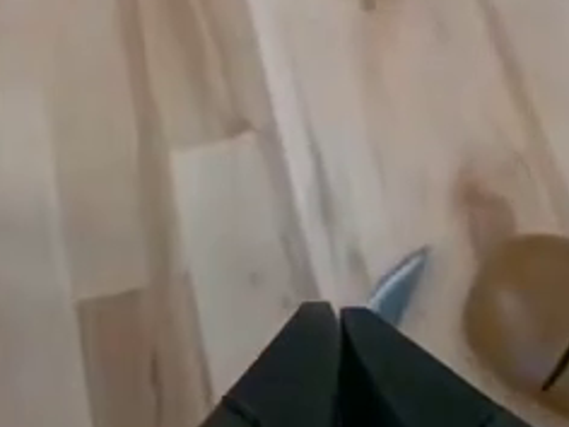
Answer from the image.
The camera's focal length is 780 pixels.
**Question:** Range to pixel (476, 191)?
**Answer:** 28.7 centimetres

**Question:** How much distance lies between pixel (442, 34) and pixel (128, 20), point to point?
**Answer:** 12.7 centimetres

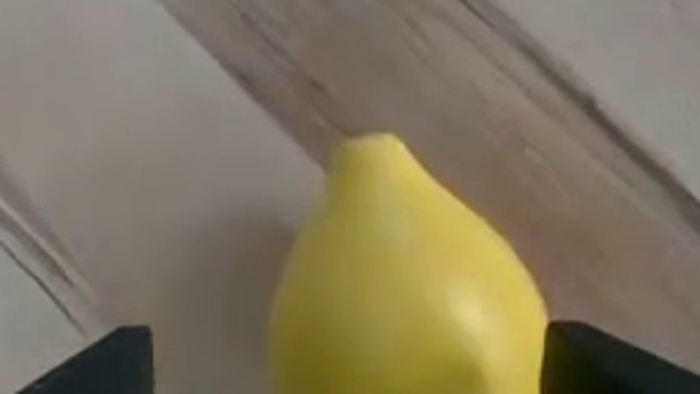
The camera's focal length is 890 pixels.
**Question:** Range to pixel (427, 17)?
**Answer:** 15.8 centimetres

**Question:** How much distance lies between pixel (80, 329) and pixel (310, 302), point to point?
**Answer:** 5.3 centimetres

